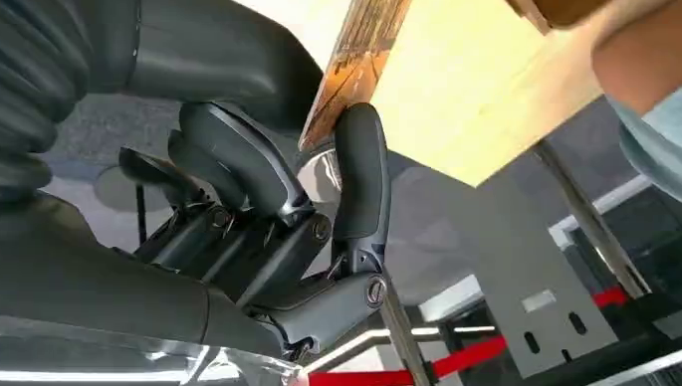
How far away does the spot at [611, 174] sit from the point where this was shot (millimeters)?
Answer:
2637mm
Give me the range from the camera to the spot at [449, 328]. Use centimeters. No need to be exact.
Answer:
361cm
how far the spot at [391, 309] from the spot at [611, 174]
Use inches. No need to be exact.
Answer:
80in
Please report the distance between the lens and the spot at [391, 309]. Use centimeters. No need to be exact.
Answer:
136cm
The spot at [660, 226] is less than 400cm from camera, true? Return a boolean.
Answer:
true
